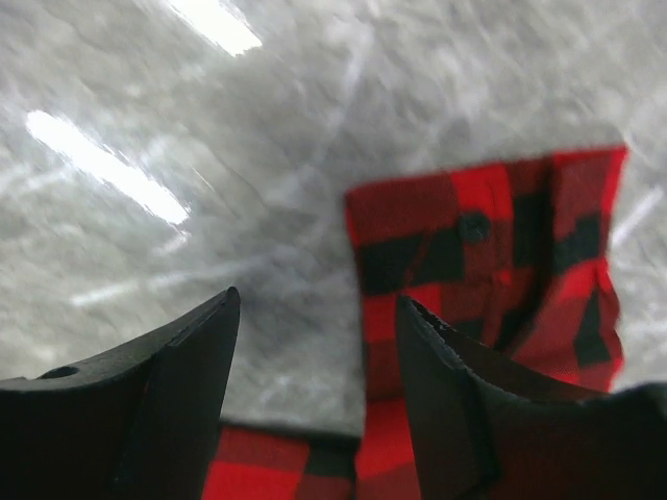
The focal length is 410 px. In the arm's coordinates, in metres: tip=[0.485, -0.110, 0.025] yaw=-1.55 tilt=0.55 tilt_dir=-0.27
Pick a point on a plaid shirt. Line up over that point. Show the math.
Plaid shirt: pixel (496, 245)
Where the gripper would land: (312, 290)
Gap right in the picture ≈ 0.067 m
Gap up in the picture ≈ 0.020 m
Picture right, in the arm's axes = (cos(yaw), sin(yaw)) = (cos(-1.55), sin(-1.55)) = (0.021, -1.000)
Picture up, in the arm's axes = (-sin(yaw), cos(yaw)) = (1.000, 0.021)
Move = gap right × picture right + gap up × picture up = 0.067 × (0.021, -1.000) + 0.020 × (1.000, 0.021) = (0.021, -0.067) m
Target = tip + move = (0.485, -0.110) + (0.021, -0.067) = (0.506, -0.177) m
Distance to move = √(0.021² + (-0.067)²) = 0.070 m
Lined up to begin with (within 0.02 m)? 0.070 ≥ 0.02, so no
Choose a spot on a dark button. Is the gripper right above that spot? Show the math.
Dark button: pixel (473, 224)
Where the gripper would land: (312, 290)
Gap right in the picture ≈ 0.058 m
Gap up in the picture ≈ 0.028 m
Picture right, in the arm's axes = (cos(yaw), sin(yaw)) = (cos(-1.55), sin(-1.55)) = (0.021, -1.000)
Picture up, in the arm's axes = (-sin(yaw), cos(yaw)) = (1.000, 0.021)
Move = gap right × picture right + gap up × picture up = 0.058 × (0.021, -1.000) + 0.028 × (1.000, 0.021) = (0.029, -0.057) m
Target = tip + move = (0.485, -0.110) + (0.029, -0.057) = (0.514, -0.167) m
Distance to move = √(0.029² + (-0.057)²) = 0.064 m
Lined up (within 0.02 m)? 0.064 ≥ 0.02, so no
